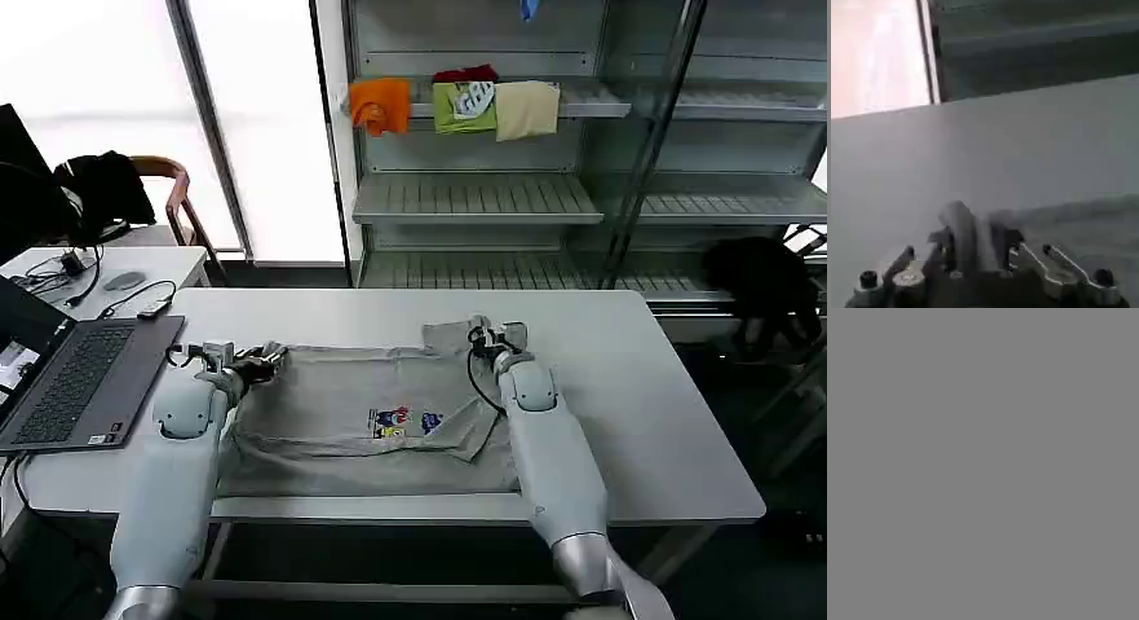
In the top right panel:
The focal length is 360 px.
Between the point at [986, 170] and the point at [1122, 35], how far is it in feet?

approximately 4.3 feet

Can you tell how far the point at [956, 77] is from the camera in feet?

approximately 4.4 feet

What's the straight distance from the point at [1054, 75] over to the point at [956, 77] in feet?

approximately 1.3 feet

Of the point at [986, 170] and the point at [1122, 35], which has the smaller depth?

the point at [986, 170]

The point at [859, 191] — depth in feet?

approximately 0.8 feet

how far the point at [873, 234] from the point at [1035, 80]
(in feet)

approximately 4.2 feet

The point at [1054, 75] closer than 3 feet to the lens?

no

